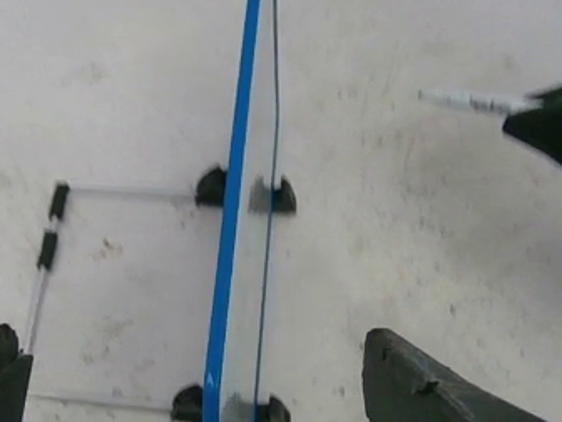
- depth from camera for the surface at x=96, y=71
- The camera is 57.5 cm from the surface at x=96, y=71.
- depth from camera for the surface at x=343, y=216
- The camera is 55.3 cm from the surface at x=343, y=216.
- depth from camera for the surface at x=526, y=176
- The camera is 61.2 cm from the surface at x=526, y=176.
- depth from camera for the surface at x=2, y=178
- The camera is 50.7 cm from the surface at x=2, y=178.
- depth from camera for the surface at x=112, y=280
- The camera is 48.4 cm from the surface at x=112, y=280.
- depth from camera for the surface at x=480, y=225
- The camera is 57.6 cm from the surface at x=480, y=225.
